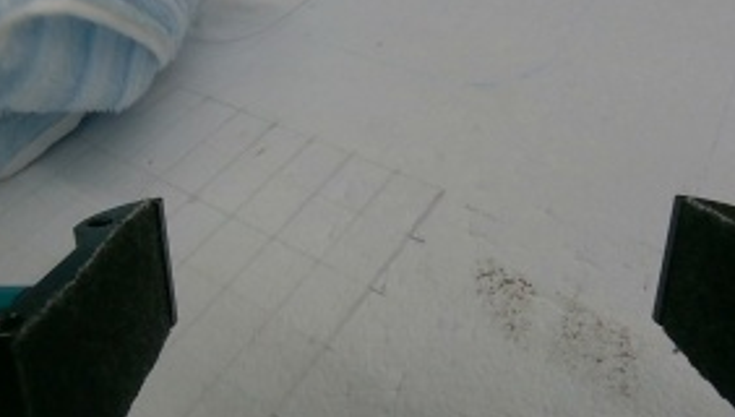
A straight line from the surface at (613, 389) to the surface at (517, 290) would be 37 mm long.
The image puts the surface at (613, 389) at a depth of 148 mm.
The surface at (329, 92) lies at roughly 245 mm from the camera.
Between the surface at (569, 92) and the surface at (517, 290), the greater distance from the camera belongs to the surface at (569, 92).
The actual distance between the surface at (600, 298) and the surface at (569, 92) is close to 101 mm.
